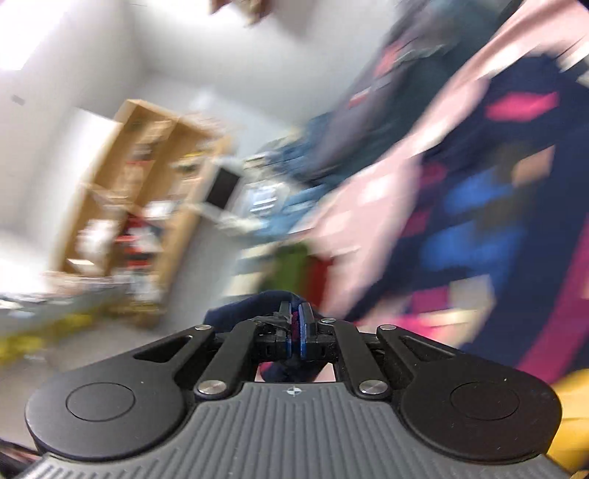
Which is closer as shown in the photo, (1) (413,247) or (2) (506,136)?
(2) (506,136)

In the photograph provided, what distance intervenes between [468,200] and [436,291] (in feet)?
0.364

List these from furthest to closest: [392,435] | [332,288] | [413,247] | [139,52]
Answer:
[139,52] > [332,288] > [413,247] > [392,435]

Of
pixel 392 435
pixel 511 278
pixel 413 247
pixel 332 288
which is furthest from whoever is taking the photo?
pixel 332 288

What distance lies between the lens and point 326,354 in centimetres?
9.0

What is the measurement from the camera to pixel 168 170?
1.618m

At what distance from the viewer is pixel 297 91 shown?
2118 millimetres

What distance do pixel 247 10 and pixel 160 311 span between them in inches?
79.61

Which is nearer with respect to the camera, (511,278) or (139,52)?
(511,278)

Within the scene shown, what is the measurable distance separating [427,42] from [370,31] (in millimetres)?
946

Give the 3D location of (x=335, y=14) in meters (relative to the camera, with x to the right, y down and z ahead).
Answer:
(0.236, -1.381, 1.215)

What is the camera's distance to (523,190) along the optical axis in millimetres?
188

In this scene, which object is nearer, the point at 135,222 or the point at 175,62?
the point at 135,222

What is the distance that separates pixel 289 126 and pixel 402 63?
6.990 feet

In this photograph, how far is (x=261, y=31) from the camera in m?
1.542

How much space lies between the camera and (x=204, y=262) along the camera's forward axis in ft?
5.813

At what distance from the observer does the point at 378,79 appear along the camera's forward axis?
80.7cm

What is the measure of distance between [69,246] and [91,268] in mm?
289

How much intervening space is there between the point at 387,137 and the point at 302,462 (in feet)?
3.970

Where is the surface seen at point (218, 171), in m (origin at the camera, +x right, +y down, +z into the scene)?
(-0.470, -0.426, 1.553)

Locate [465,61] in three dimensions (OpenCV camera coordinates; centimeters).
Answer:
(52.2, -56.2, 58.8)

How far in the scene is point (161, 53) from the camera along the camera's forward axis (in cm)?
200.5

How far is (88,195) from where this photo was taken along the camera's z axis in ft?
5.067
